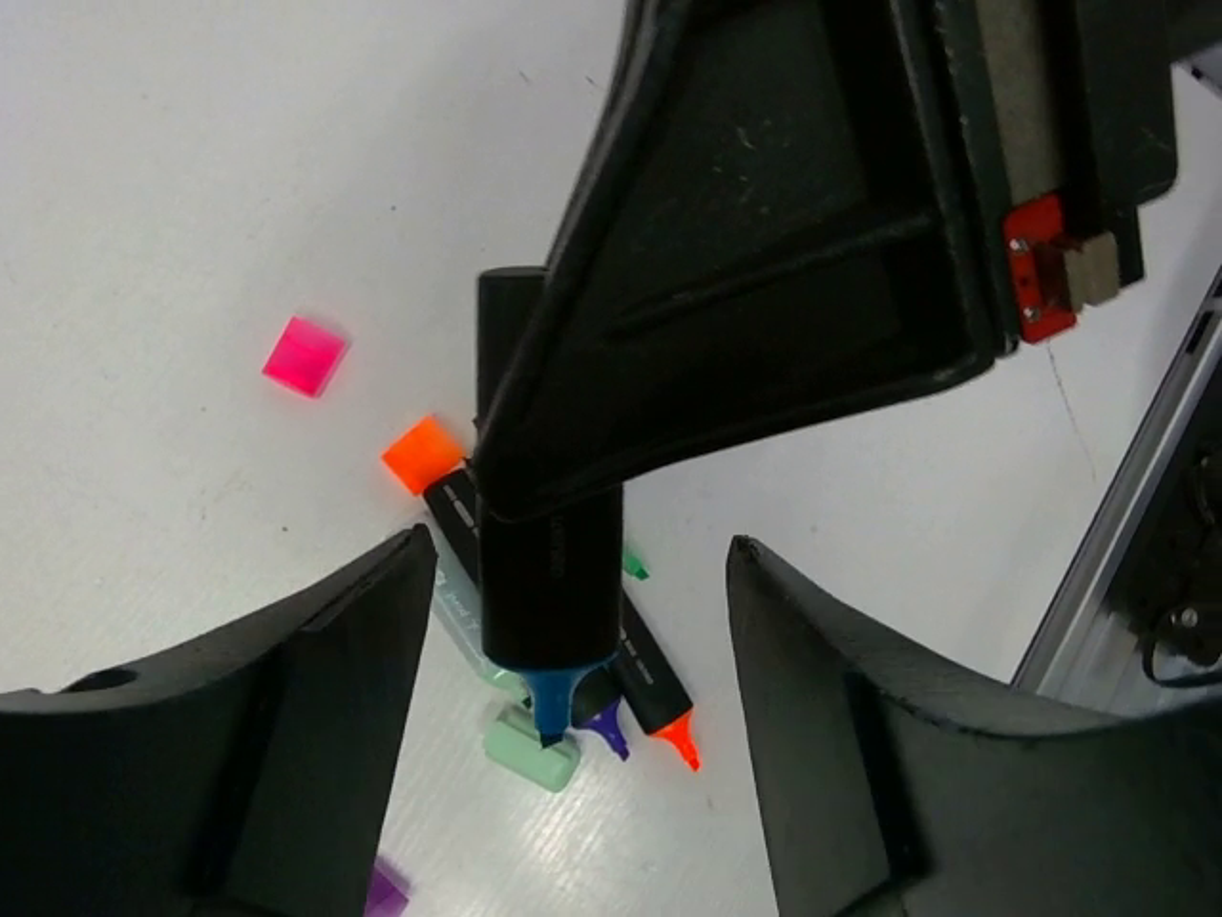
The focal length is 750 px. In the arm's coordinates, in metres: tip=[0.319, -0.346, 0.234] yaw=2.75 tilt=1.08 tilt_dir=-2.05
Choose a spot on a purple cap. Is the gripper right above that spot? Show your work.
Purple cap: at (388, 887)
Where the gripper would land: (578, 552)
Error right in the image ≈ -0.054 m
Error up in the image ≈ -0.132 m
Image right, in the arm's axes = (cos(yaw), sin(yaw)) = (cos(2.75), sin(2.75)) = (-0.924, 0.382)
Image up, in the arm's axes = (-sin(yaw), cos(yaw)) = (-0.382, -0.924)
Move = error right × image right + error up × image up = -0.054 × (-0.924, 0.382) + (-0.132) × (-0.382, -0.924) = (0.100, 0.101) m
Target = tip + move = (0.319, -0.346) + (0.100, 0.101) = (0.419, -0.245) m
Length of the move = √(0.100² + 0.101²) = 0.142 m
Lined up (within 0.02 m)? 0.142 ≥ 0.02, so no
